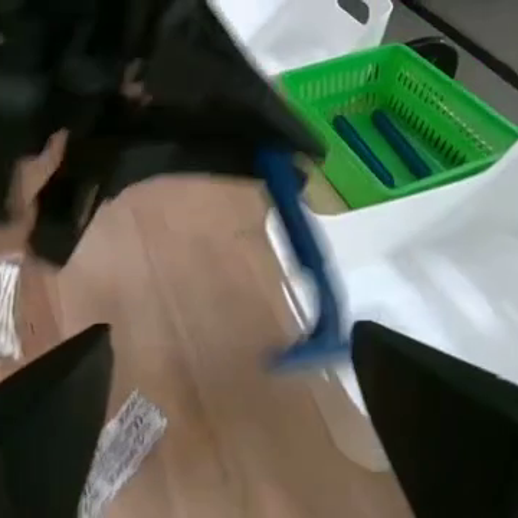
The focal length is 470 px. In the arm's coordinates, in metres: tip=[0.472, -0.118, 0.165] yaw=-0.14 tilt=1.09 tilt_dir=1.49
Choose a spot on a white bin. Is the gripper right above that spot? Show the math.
White bin: pixel (492, 264)
Going straight down, the gripper lands at: (256, 515)
Offset right in the image ≈ 0.167 m
Offset up in the image ≈ 0.142 m
Image right, in the arm's axes = (cos(yaw), sin(yaw)) = (cos(-0.14), sin(-0.14)) = (0.990, -0.140)
Image up, in the arm's axes = (-sin(yaw), cos(yaw)) = (0.140, 0.990)
Move = offset right × image right + offset up × image up = 0.167 × (0.990, -0.140) + 0.142 × (0.140, 0.990) = (0.185, 0.117) m
New position = tip + move = (0.472, -0.118) + (0.185, 0.117) = (0.657, -0.001) m
Length of the move = √(0.185² + 0.117²) = 0.219 m
Lined up (within 0.02 m)? 0.219 ≥ 0.02, so no
